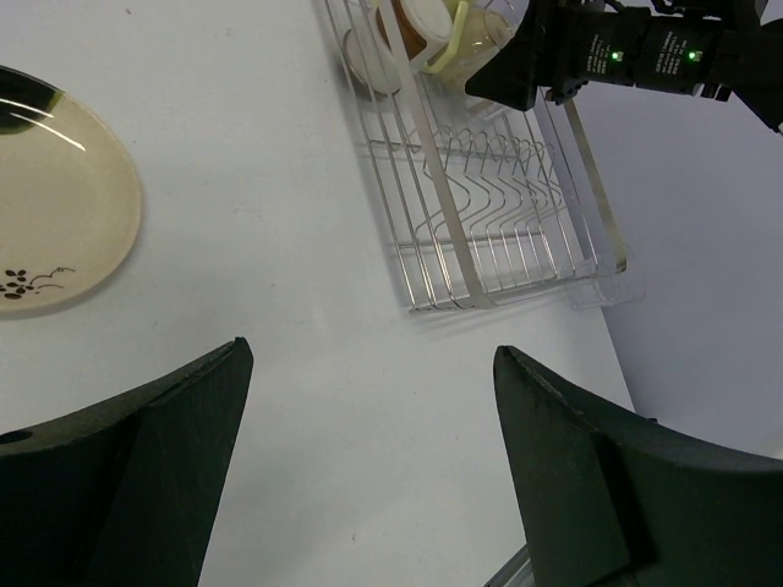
- how far r the fingers from the cream plate at (69, 182)
(A) 0.531 meters
(B) 0.272 meters
- B
